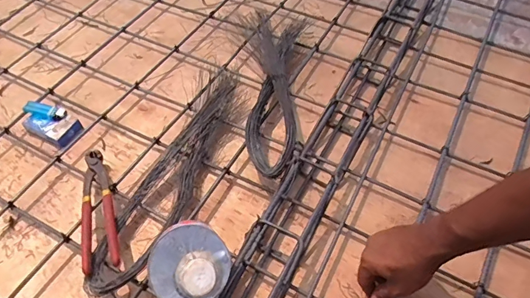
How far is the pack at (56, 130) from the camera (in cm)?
80.4
